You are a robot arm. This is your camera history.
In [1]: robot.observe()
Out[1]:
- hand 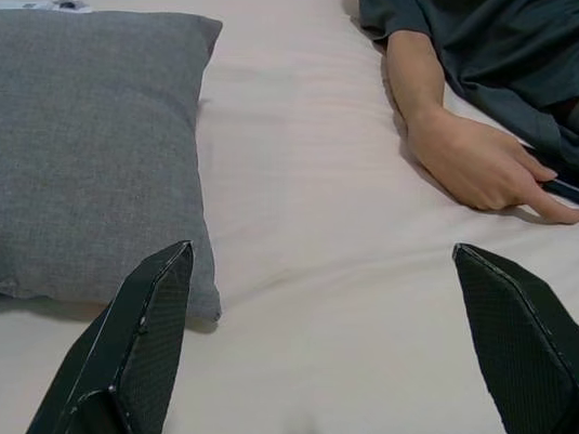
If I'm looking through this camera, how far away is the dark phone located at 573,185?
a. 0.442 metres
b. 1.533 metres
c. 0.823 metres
a
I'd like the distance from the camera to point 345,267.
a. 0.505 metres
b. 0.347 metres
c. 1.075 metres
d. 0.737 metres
b
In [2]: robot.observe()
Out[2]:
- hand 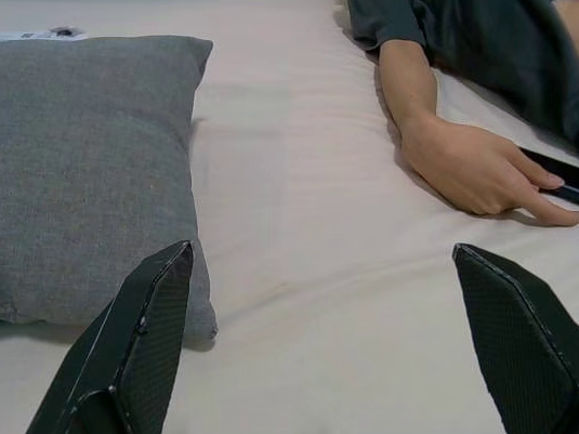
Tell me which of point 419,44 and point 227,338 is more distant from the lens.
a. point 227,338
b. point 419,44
b
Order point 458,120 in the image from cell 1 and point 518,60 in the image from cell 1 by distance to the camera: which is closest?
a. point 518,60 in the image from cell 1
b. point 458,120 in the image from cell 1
b
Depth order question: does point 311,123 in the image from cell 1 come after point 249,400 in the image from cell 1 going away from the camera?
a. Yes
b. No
a
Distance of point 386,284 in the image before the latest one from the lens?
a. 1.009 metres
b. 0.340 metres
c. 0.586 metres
b
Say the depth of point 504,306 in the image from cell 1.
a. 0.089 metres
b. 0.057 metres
a
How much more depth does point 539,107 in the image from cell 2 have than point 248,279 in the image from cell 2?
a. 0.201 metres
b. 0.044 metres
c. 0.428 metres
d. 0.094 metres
a
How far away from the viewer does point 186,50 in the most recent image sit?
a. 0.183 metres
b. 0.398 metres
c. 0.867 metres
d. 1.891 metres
b
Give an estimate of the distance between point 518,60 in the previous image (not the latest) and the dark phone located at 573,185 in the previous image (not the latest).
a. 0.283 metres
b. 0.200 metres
b
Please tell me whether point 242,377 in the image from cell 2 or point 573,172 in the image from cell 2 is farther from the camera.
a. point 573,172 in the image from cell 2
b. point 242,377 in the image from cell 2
a
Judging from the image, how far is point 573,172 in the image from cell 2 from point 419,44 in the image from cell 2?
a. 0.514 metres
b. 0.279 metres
b
